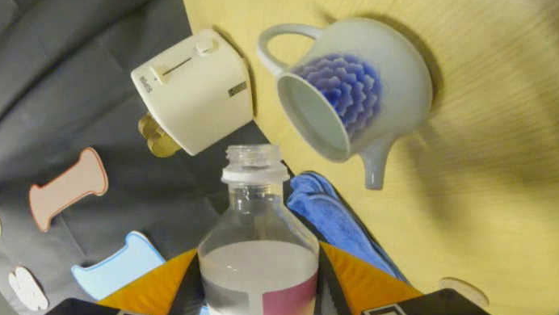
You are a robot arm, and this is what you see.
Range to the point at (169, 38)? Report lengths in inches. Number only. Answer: 22.3
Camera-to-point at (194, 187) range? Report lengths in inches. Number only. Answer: 21.0
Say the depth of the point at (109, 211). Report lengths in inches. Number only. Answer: 19.7
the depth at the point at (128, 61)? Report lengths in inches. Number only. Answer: 21.7
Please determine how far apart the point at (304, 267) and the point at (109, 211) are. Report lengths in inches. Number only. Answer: 22.6
